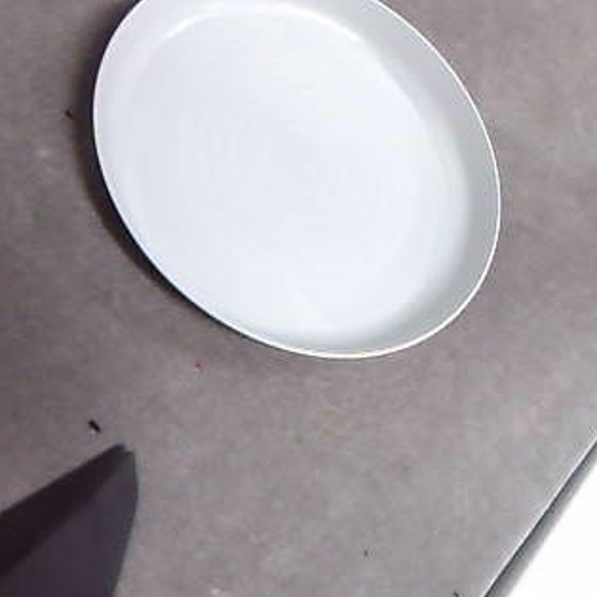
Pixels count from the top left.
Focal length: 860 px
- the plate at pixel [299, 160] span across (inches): 7.4
